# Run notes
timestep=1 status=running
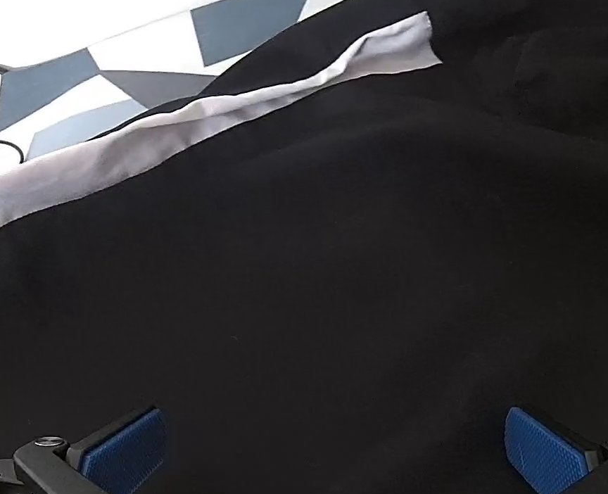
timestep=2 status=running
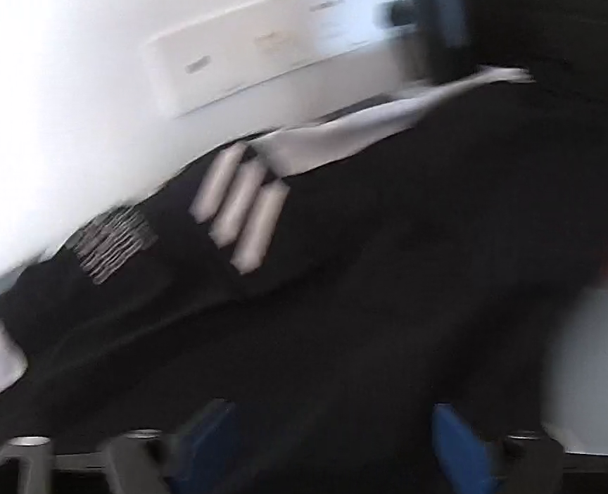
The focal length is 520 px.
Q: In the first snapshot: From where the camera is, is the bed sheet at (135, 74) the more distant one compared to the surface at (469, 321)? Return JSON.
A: {"estimate": true}
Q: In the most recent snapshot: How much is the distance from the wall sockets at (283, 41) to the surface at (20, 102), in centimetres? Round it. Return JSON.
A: {"estimate_cm": 30}
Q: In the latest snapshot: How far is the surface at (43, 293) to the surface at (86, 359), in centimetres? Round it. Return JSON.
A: {"estimate_cm": 7}
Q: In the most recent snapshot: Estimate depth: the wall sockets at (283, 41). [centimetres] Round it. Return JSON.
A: {"estimate_cm": 59}
